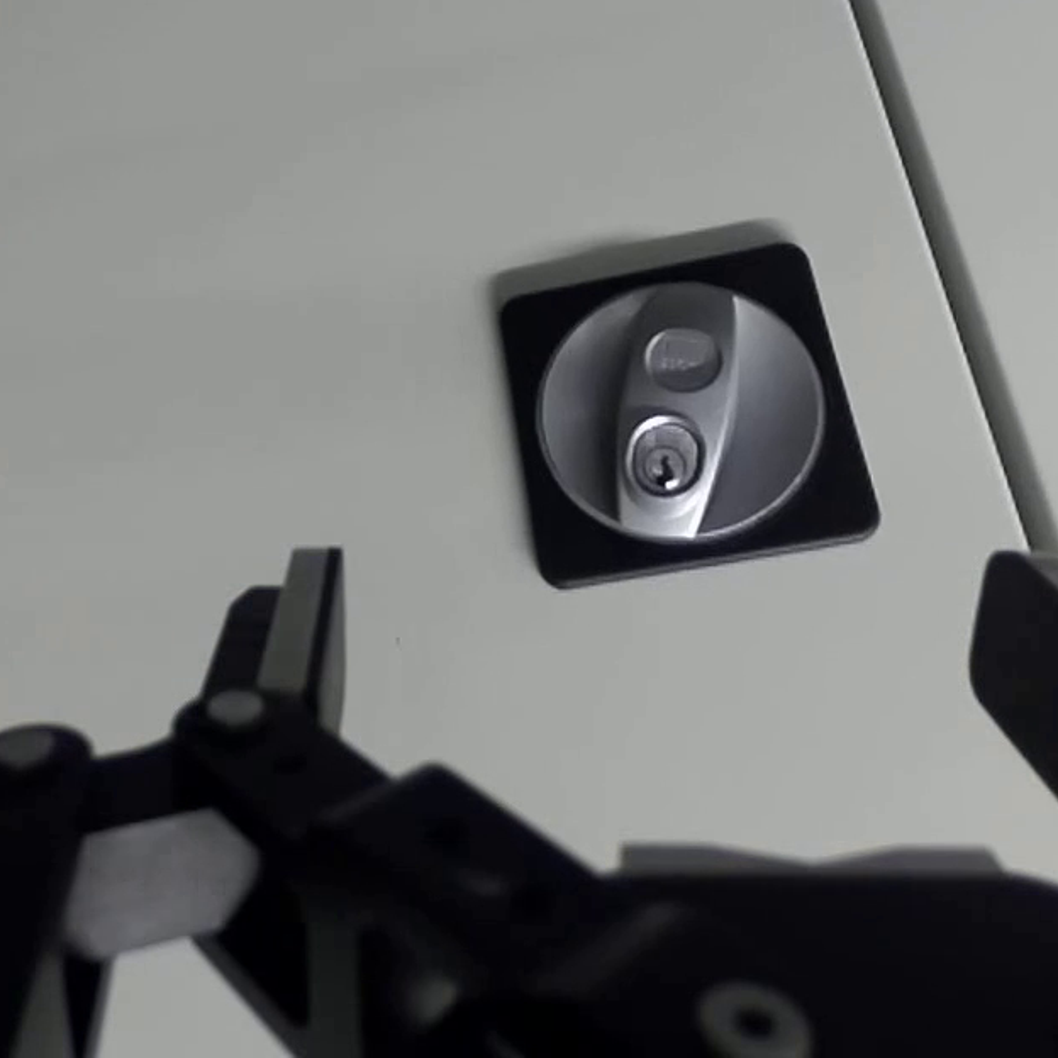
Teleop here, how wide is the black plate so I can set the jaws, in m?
Edge to edge, the black plate spans 0.088 meters.
